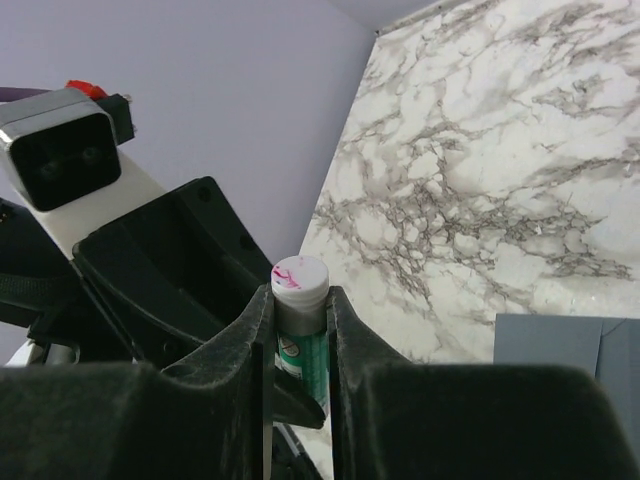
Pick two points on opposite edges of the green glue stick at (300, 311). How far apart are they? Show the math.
Physical size ≈ 4.6 cm
Endpoints: (300, 256), (300, 379)
Size in the image = 379 − 256 = 123 px
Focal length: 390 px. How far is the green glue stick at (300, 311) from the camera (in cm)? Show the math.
Depth = focal length × physical size ÷ size in the image = 390 × 4.6 ÷ 123 = 14.6 cm
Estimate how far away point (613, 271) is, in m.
0.314
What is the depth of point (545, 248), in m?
0.367
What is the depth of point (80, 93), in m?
0.171
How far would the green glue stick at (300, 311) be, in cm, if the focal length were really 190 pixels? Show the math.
Depth = focal length × physical size ÷ size in the image = 190 × 4.6 ÷ 123 = 7.1 cm
